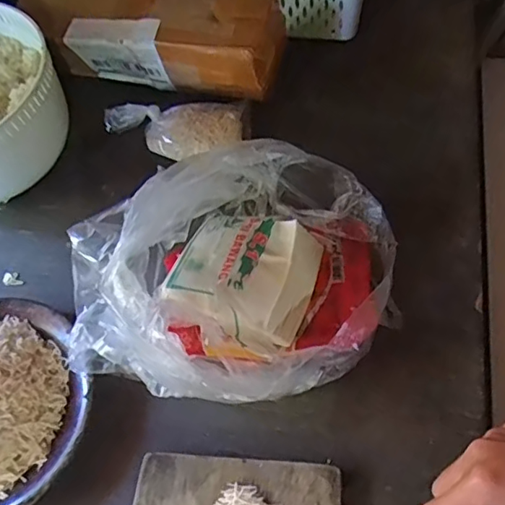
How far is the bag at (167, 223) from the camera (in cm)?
45.8
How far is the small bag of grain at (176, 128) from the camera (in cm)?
57.3
